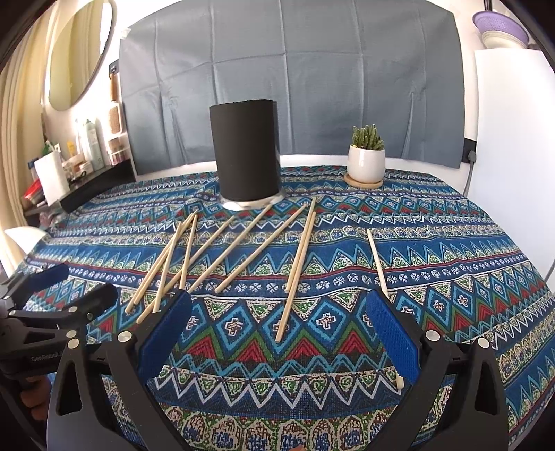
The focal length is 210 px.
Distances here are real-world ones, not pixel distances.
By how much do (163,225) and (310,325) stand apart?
0.260 meters

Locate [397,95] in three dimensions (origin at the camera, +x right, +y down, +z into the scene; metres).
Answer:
(0.342, -0.383, 0.442)

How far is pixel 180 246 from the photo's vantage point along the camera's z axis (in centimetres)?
25.0

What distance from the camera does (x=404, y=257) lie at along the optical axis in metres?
0.205

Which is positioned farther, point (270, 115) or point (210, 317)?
point (270, 115)

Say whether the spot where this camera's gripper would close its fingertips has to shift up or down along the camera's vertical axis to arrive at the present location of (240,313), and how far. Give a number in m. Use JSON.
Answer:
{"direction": "down", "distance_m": 0.030}

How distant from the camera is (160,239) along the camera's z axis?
26.2cm

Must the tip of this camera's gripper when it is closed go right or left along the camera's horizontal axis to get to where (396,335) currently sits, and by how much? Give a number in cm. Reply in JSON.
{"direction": "right", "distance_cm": 4.9}

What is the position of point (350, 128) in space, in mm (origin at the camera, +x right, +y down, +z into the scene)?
(204, -286, 521)

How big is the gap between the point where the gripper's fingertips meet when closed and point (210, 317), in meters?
0.072

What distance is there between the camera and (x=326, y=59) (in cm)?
42.0

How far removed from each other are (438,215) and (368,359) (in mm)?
282

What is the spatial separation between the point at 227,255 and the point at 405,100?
24.47 inches

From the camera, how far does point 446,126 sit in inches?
17.81

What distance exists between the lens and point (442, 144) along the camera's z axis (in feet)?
1.596

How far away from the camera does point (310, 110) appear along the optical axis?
50.9 centimetres

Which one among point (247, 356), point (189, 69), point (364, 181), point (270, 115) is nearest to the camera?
point (247, 356)

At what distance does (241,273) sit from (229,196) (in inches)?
6.34

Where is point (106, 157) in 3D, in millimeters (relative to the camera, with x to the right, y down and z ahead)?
(-671, -291, 607)

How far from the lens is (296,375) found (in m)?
0.115

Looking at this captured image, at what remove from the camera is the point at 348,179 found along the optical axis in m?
0.395

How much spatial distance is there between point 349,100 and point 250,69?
0.923 feet

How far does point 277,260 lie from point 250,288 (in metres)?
0.046

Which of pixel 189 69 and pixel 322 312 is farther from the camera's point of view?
pixel 189 69

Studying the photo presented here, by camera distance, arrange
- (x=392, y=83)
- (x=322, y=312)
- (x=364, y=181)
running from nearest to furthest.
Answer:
(x=322, y=312)
(x=364, y=181)
(x=392, y=83)

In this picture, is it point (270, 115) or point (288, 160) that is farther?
point (288, 160)

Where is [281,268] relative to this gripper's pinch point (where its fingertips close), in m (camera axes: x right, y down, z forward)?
(0.004, 0.000, 0.078)
